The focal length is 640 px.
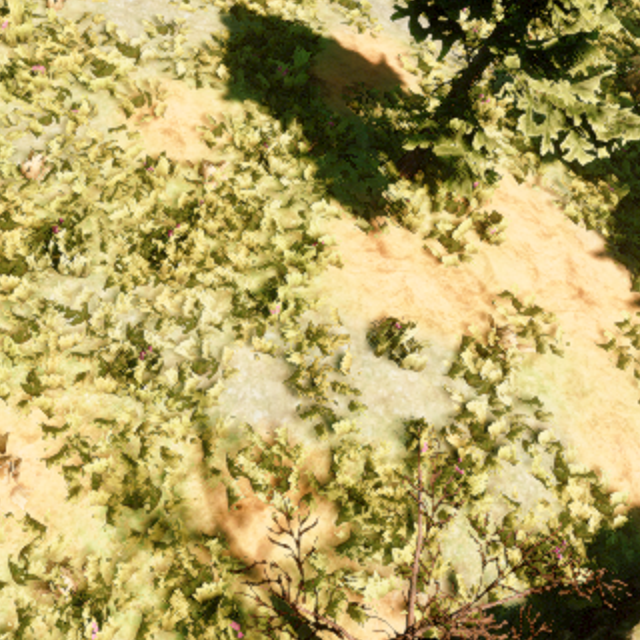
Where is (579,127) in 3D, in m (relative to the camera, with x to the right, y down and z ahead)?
(2.98, -2.29, 7.59)

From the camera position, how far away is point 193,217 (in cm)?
773

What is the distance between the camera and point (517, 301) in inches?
346

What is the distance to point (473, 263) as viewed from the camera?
8.82m

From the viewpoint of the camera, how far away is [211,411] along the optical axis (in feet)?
22.6

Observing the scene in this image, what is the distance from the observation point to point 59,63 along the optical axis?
8.34 metres

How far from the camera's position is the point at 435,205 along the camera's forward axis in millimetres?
9136

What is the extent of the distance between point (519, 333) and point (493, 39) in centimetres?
363

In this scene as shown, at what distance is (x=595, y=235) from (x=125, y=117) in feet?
23.5

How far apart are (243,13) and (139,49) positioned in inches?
85.7

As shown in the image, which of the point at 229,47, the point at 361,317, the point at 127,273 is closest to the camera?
the point at 127,273

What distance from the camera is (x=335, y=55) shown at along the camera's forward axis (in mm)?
10358

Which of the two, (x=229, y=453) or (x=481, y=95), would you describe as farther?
(x=481, y=95)

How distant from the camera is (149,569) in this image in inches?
236

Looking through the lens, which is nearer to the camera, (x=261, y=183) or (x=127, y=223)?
(x=127, y=223)

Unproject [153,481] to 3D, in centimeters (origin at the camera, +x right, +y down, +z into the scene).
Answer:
(-167, 156, 635)

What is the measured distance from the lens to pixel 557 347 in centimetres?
864

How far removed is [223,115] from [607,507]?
266 inches

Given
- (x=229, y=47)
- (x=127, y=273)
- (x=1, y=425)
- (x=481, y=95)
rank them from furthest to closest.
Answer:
(x=481, y=95)
(x=229, y=47)
(x=127, y=273)
(x=1, y=425)

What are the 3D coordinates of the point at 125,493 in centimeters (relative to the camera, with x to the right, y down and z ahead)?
(-190, 163, 617)

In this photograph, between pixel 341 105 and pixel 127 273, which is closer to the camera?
pixel 127 273

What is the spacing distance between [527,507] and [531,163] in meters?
5.67

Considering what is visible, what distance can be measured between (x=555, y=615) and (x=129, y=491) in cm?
431
